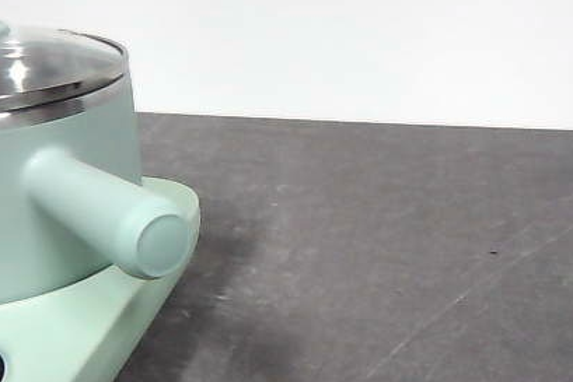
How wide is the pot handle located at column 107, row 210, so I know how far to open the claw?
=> 2.8 centimeters
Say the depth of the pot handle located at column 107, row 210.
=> 23.2 centimeters
